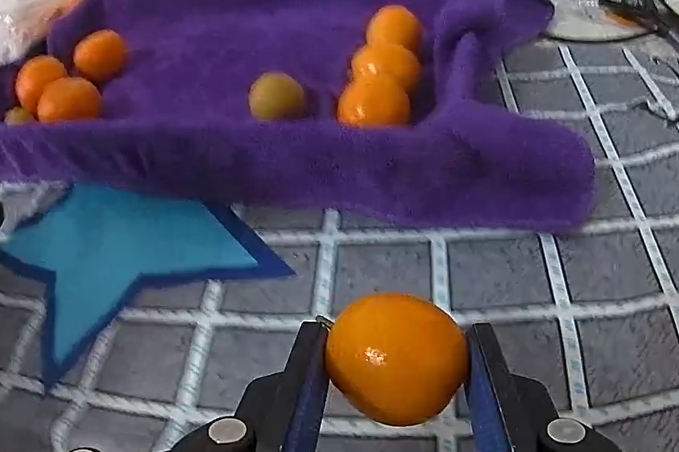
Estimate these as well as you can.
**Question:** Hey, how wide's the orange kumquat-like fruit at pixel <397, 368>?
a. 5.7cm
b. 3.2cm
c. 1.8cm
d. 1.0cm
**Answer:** b

